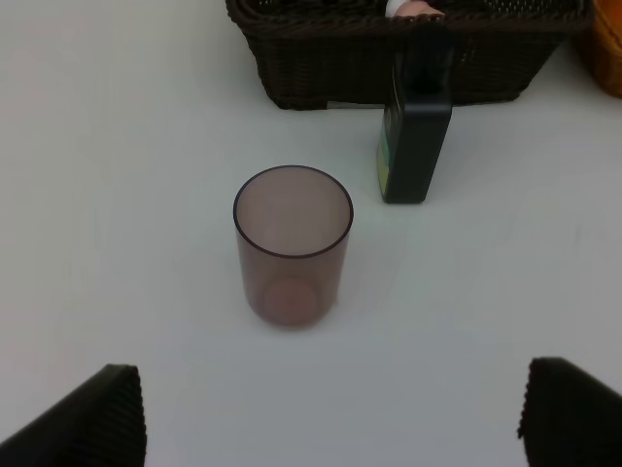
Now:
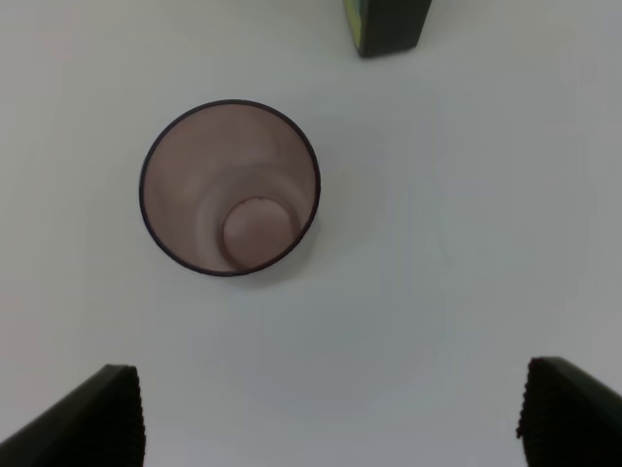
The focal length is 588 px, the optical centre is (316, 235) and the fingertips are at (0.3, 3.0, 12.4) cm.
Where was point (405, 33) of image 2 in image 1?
[417, 186]
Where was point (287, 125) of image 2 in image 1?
[343, 193]
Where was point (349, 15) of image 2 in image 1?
[380, 171]
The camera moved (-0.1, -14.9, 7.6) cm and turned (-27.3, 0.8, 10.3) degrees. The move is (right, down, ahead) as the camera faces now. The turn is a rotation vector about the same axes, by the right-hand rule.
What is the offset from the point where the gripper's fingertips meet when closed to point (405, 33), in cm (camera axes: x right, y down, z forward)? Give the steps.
Match in image 1: (417, 186)
Lens distortion: small
Without the rotation = (417, 186) rotated by (27.3, -0.8, -10.3) degrees = (385, -153)
Parallax in y = -153 − 33 = -186 px
Pixels from centre = -153 − 235 = -388 px
Depth = (focal length × move down − pixels from centre × move ahead) ÷ parallax = (588 × (-14.9) − (-388) × 7.6) ÷ (-186) = (-8761.2 − (-2948.8)) ÷ (-186) = -5812.4 ÷ (-186) = 31.2 cm
Right of the camera = (x − centre x) × depth ÷ focal length = (405 − 316) × 31.2 ÷ 588 = 4.7 cm
Down from the camera = (y − centre y) × depth ÷ focal length = (33 − 235) × 31.2 ÷ 588 = -10.7 cm
From the fingertips = (right, down, depth) − fingertips = (4.7, -10.7, 31.2) − (0.3, 3.0, 12.4) = (4.4, -13.7, 18.8) cm
Between the fingers? no
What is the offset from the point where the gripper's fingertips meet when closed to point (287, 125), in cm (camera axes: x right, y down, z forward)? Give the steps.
Match in image 1: (343, 193)
Lens distortion: small
Without the rotation = (343, 193) rotated by (27.3, -0.8, -10.3) degrees = (301, -126)
Parallax in y = -126 − 125 = -251 px
Pixels from centre = -126 − 235 = -361 px
Depth = (focal length × move down − pixels from centre × move ahead) ÷ parallax = (588 × (-14.9) − (-361) × 7.6) ÷ (-251) = (-8761.2 − (-2743.6)) ÷ (-251) = -6017.6 ÷ (-251) = 24.0 cm
Right of the camera = (x − centre x) × depth ÷ focal length = (287 − 316) × 24.0 ÷ 588 = -1.2 cm
Down from the camera = (y − centre y) × depth ÷ focal length = (125 − 235) × 24.0 ÷ 588 = -4.5 cm
From the fingertips = (right, down, depth) − fingertips = (-1.2, -4.5, 24.0) − (0.3, 3.0, 12.4) = (-1.5, -7.5, 11.6) cm
Between the fingers? no
